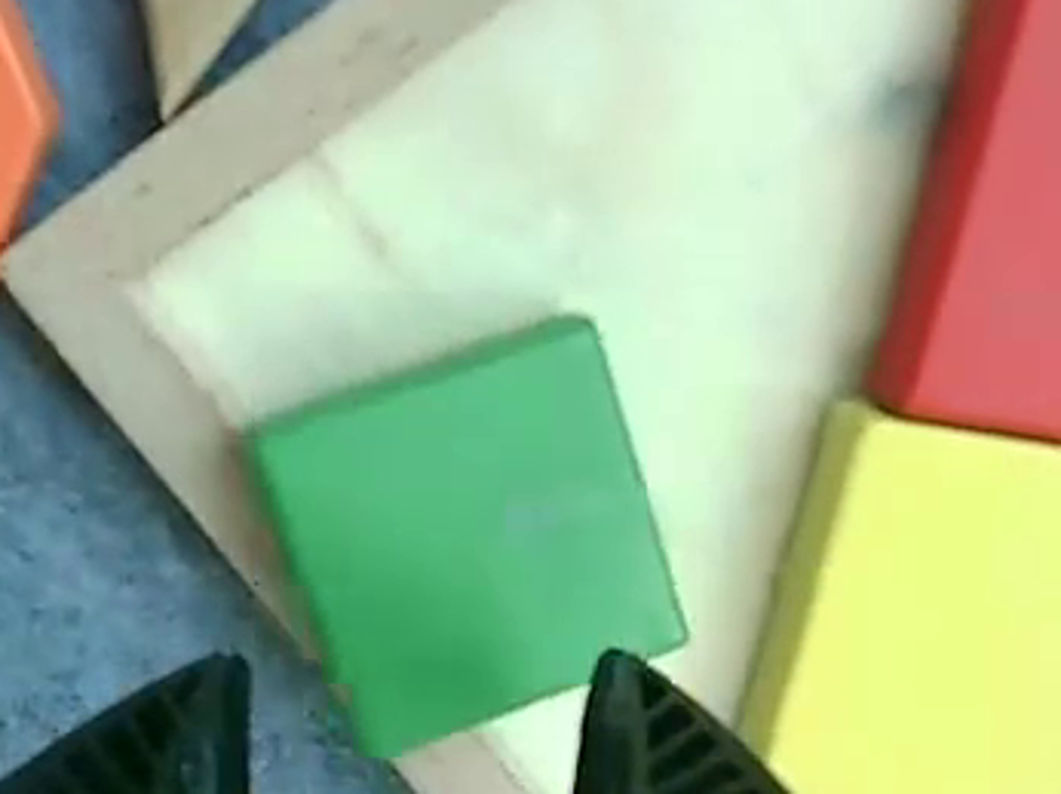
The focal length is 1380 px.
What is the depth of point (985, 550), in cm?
13.6
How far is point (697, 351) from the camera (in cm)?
13.9
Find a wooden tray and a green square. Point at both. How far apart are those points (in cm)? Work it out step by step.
Wooden tray: at (400, 26), depth ≈ 12.3 cm
Green square: at (470, 528), depth ≈ 13.1 cm
Difference in the image plane ≈ 4.6 cm
Depth difference = 13.1 − 12.3 = 0.8 cm
Distance = √(difference in the image plane² + depth difference²) = √(4.6² + 0.8²) = 4.7 cm
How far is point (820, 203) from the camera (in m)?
0.14
